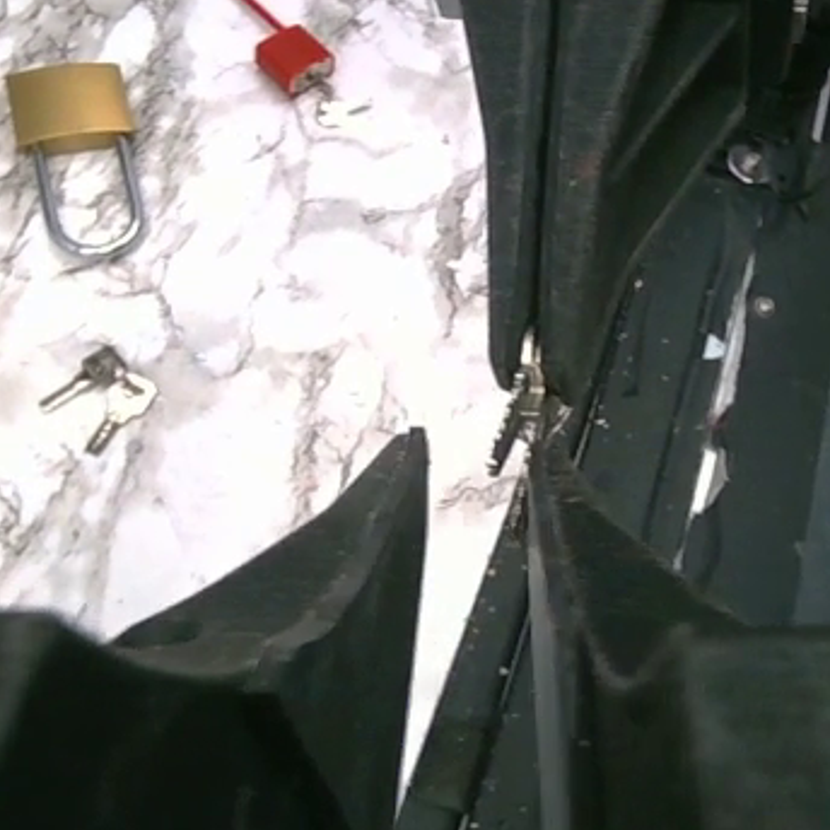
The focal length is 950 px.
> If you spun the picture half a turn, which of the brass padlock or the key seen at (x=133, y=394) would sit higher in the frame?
the key
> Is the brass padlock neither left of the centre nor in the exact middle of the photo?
no
